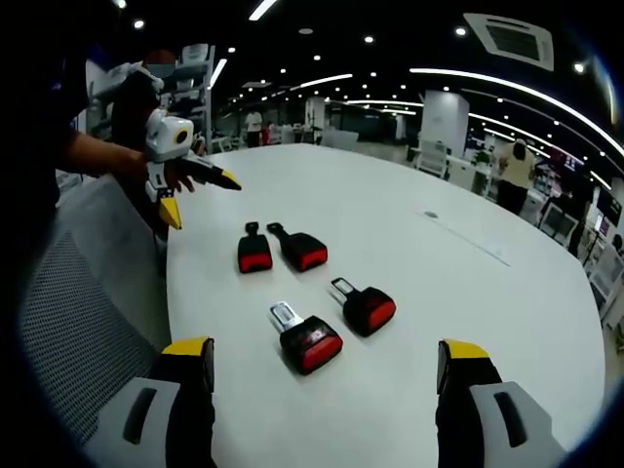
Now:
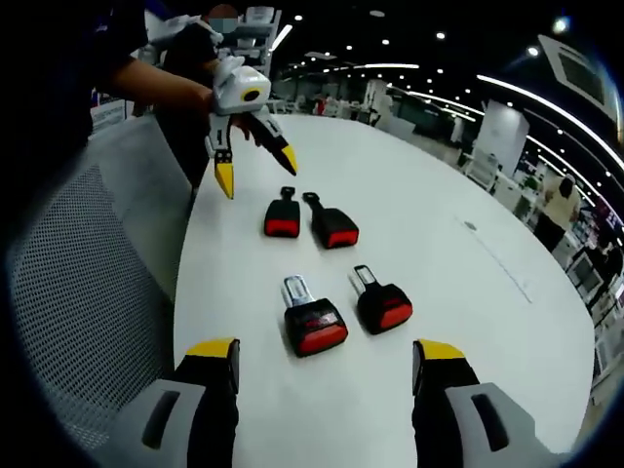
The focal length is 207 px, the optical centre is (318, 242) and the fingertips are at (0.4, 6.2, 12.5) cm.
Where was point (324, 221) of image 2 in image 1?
[292, 247]
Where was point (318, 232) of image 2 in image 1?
[289, 258]
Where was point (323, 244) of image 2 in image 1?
[296, 268]
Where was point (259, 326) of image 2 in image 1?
[259, 356]
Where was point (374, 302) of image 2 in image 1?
[358, 308]
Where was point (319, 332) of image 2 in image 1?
[316, 347]
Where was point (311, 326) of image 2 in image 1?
[307, 343]
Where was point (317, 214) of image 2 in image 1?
[284, 242]
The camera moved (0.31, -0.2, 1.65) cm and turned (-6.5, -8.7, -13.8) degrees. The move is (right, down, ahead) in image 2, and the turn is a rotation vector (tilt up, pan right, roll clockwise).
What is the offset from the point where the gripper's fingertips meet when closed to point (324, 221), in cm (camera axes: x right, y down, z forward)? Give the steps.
In image 1: (292, 247)
Lens distortion: small
Corrected for the turn = (292, 247) rotated by (6.5, 8.7, 13.8) degrees = (326, 221)
Parallax in x = 326 - 324 = 2 px, too small to triangulate
Depth by eye ~ 29.4 cm
Right of the camera = (x - centre x) * depth / focal length = (324 - 318) * 29.4 / 207 = 0.9 cm
Down from the camera = (y - centre y) * depth / focal length = (221 - 242) * 29.4 / 207 = -3.0 cm
From the fingertips = (right, down, depth) - fingertips = (0.9, -3.0, 29.4) - (0.4, 6.2, 12.5) = (0.5, -9.2, 16.9) cm
Would the fingertips close on that exact spot? no
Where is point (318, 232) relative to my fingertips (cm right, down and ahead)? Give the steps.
In image 1: (289, 258)
Lens distortion: small
Corrected for the turn = (289, 258) rotated by (6.5, 8.7, 13.8) degrees = (320, 231)
Parallax in x = 320 - 318 = 2 px, too small to triangulate
Depth by eye ~ 30.8 cm
Right of the camera = (x - centre x) * depth / focal length = (318 - 318) * 30.8 / 207 = 0.0 cm
Down from the camera = (y - centre y) * depth / focal length = (232 - 242) * 30.8 / 207 = -1.5 cm
From the fingertips = (right, down, depth) - fingertips = (0.0, -1.5, 30.8) - (0.4, 6.2, 12.5) = (-0.4, -7.7, 18.3) cm
Would the fingertips close on that exact spot? no
